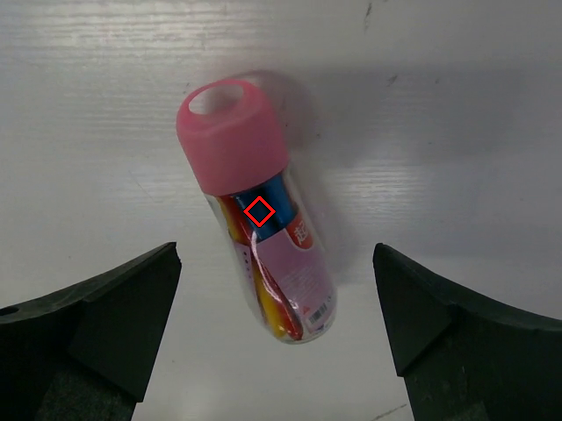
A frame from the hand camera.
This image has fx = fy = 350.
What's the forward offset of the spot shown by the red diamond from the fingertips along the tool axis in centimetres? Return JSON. {"value_cm": 1.7}
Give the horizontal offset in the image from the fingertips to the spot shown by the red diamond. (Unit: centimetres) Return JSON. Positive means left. {"left_cm": 0.7}
